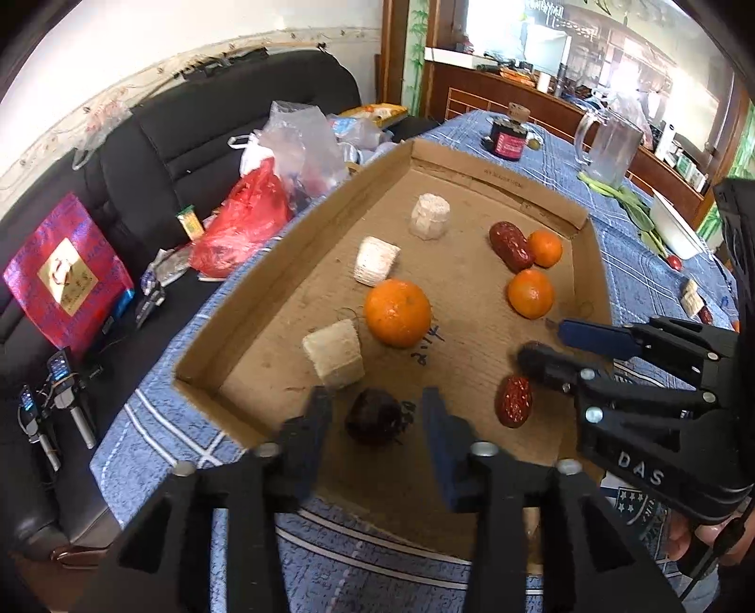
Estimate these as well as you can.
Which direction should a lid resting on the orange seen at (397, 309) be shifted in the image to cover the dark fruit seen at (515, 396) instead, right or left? Right.
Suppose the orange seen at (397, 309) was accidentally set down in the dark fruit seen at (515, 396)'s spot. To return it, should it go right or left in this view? Left.
